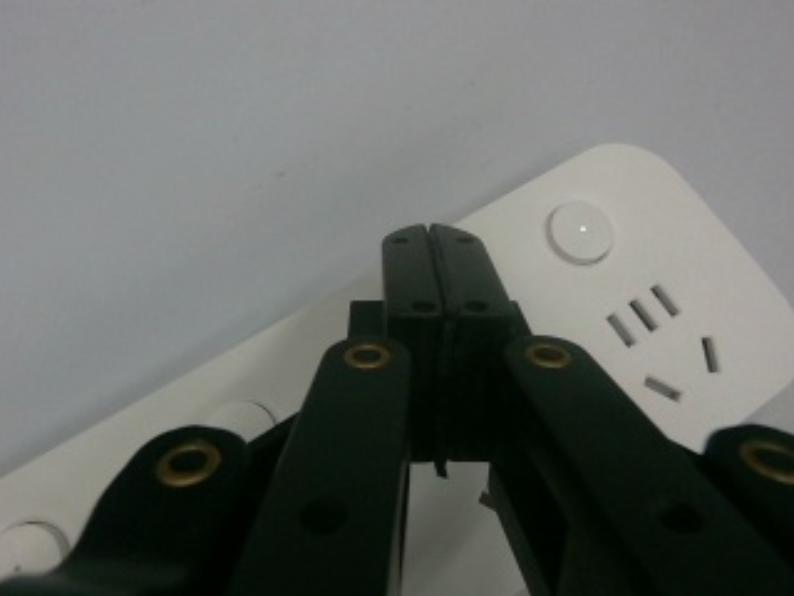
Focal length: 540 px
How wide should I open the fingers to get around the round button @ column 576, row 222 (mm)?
Roughly 14 mm.

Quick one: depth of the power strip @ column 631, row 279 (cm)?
Roughly 12.0 cm.

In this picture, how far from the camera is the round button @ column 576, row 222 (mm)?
Roughly 122 mm.

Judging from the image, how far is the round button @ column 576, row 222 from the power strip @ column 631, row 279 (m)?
Roughly 0.018 m.

